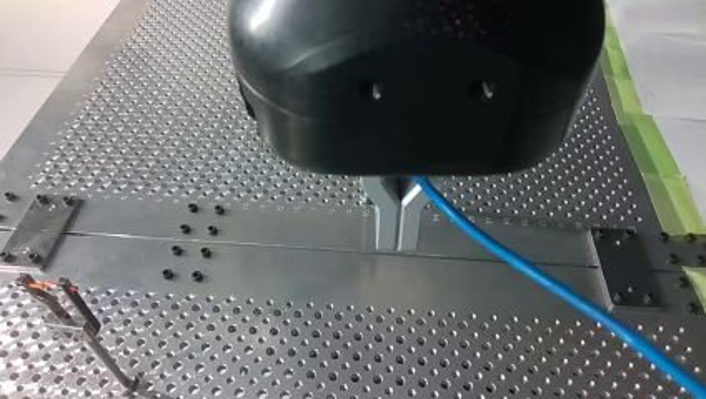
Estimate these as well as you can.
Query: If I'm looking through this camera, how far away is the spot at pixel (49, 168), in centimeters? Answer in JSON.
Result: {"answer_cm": 61.5}
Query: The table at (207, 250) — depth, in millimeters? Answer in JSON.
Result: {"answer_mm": 536}
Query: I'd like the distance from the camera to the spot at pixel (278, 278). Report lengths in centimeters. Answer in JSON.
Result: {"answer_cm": 52.0}
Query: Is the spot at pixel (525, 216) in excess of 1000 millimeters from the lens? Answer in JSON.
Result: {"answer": false}
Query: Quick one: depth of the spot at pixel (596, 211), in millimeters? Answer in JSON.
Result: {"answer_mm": 586}
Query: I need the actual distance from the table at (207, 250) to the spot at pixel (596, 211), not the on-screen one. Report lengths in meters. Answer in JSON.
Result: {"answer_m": 0.440}
